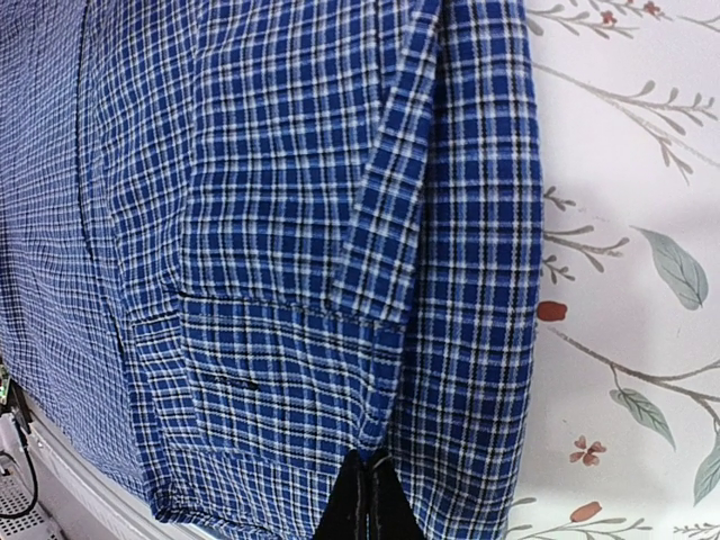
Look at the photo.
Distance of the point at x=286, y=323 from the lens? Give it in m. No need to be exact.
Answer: 0.10 metres.
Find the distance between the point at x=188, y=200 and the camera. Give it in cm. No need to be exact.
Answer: 10 centimetres.
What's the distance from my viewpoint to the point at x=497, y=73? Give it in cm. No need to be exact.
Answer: 7 centimetres.
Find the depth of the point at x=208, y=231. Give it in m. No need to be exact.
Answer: 0.10 metres.
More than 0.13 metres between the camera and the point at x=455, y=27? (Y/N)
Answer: N.
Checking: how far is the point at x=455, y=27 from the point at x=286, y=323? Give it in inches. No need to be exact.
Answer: 3 inches.
